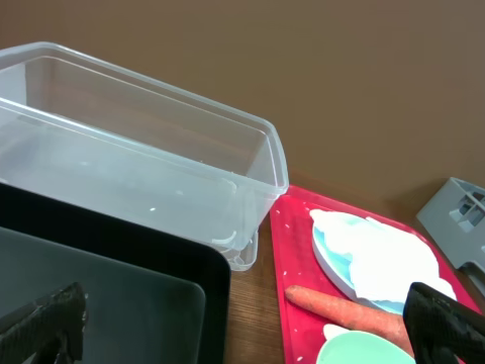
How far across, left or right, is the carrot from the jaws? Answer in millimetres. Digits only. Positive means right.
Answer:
102
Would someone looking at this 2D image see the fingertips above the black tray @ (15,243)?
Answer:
no
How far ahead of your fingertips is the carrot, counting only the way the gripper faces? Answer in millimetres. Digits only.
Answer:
161
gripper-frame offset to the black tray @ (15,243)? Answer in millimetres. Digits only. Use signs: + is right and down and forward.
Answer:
(-197, 94, 153)
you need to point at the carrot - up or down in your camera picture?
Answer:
down
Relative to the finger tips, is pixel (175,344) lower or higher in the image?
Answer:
lower
